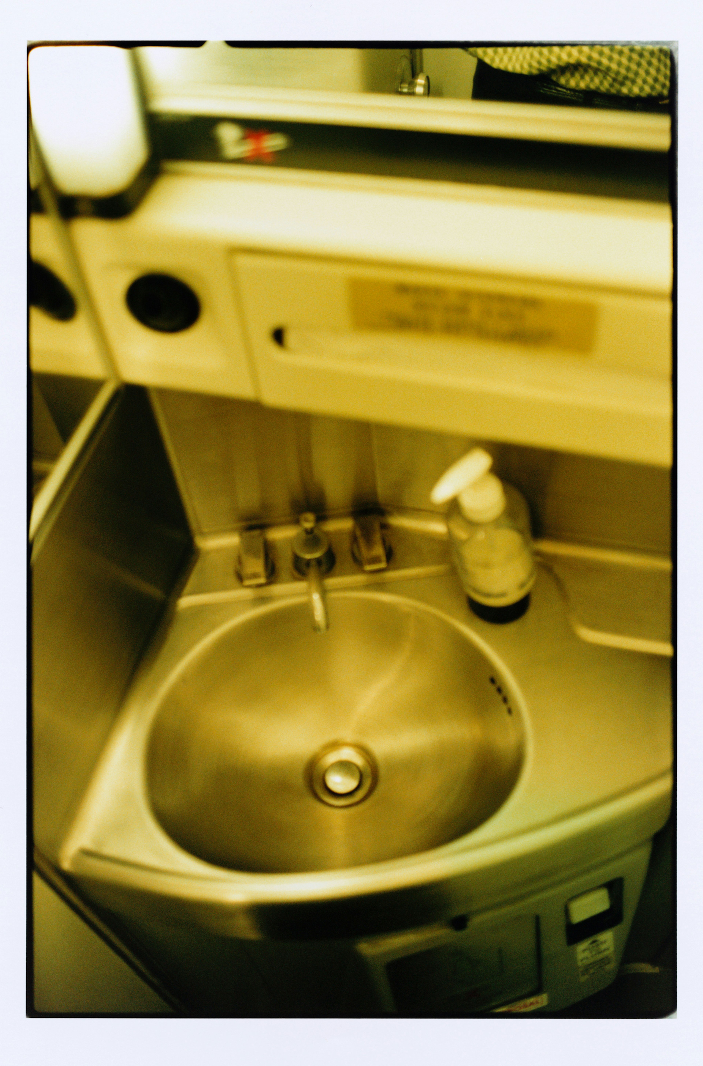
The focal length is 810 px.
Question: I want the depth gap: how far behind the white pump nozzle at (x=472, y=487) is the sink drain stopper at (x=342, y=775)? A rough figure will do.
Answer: ~5 in.

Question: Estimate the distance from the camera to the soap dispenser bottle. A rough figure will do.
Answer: ~28 in.

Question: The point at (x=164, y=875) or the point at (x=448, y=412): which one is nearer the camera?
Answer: The point at (x=448, y=412).

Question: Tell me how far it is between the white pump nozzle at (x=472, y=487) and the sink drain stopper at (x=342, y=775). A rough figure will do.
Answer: ~12 in.

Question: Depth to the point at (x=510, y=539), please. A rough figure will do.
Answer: ~28 in.

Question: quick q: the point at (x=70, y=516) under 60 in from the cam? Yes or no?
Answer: Yes.

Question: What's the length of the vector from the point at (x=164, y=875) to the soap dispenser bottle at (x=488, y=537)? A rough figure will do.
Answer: ~15 in.

